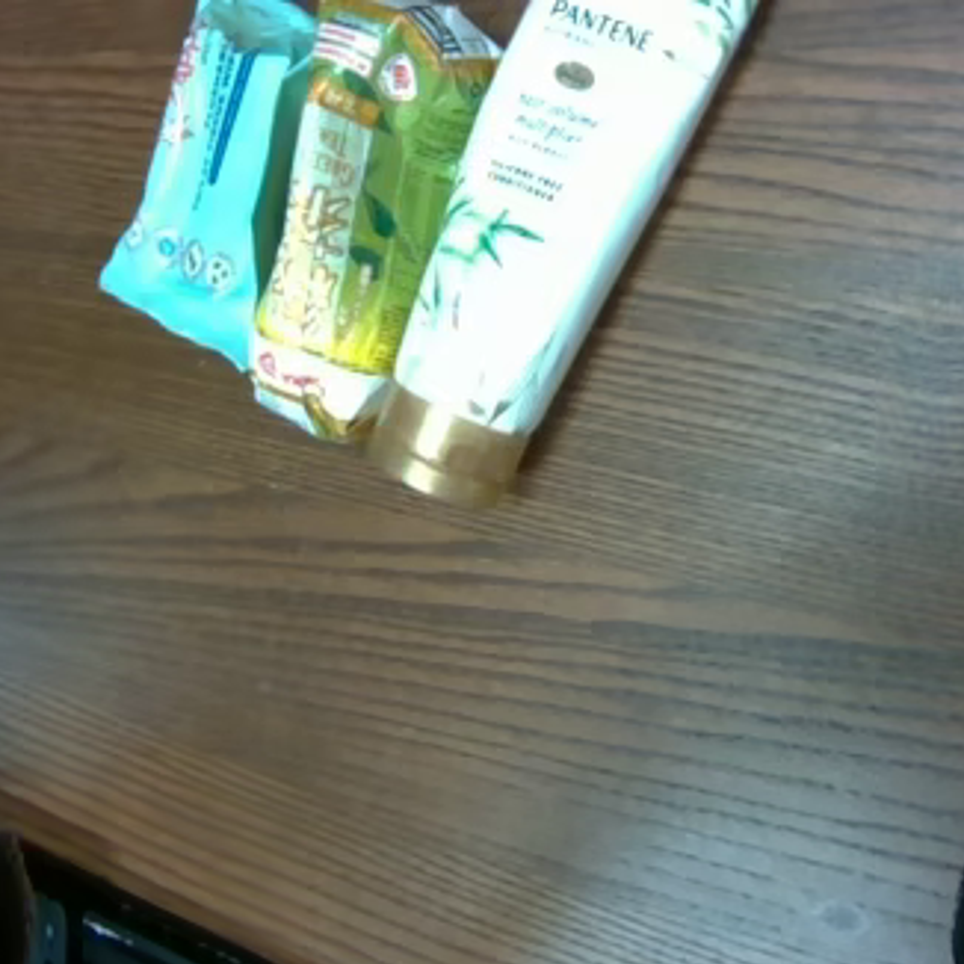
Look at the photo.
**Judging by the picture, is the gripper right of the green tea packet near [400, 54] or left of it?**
Right.

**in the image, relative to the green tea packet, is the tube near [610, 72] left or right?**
Right.

